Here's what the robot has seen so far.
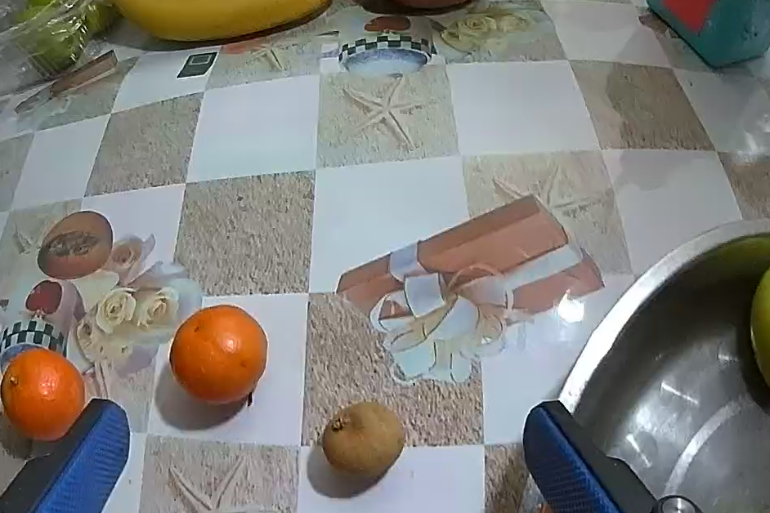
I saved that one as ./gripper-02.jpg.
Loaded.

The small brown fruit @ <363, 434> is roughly 27 mm across.
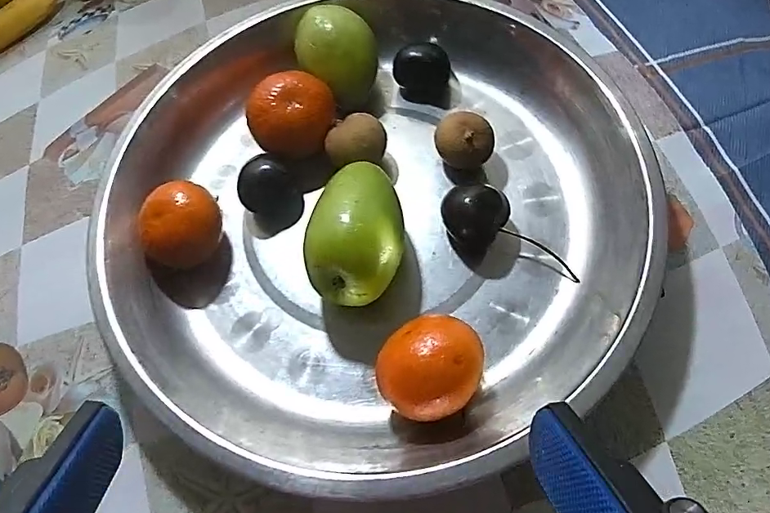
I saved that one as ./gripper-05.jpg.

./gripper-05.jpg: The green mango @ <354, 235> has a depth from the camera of 170 mm.
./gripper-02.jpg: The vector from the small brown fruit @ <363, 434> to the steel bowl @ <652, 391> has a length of 108 mm.
